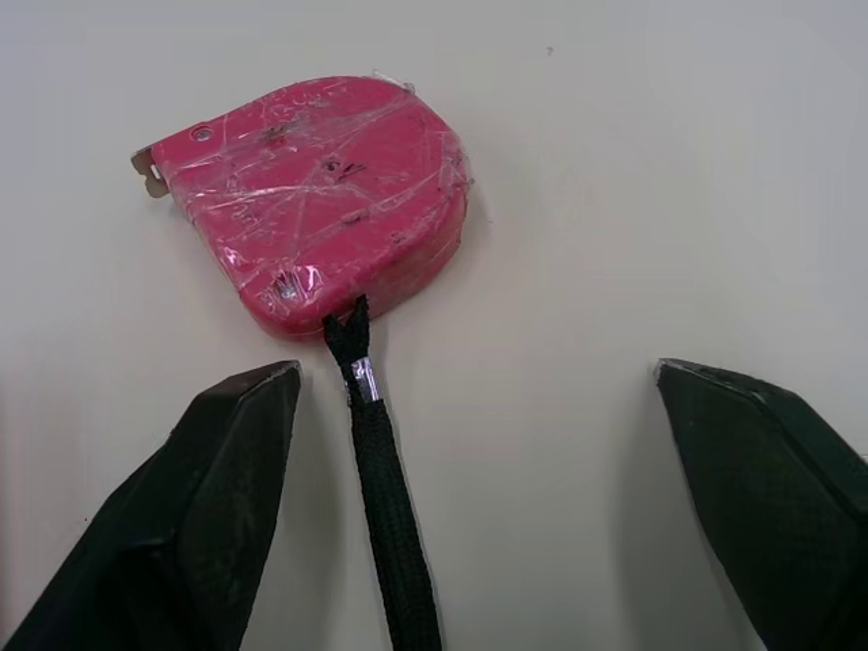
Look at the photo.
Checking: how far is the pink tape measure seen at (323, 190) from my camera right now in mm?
109mm.
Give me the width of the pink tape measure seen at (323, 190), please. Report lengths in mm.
56mm.
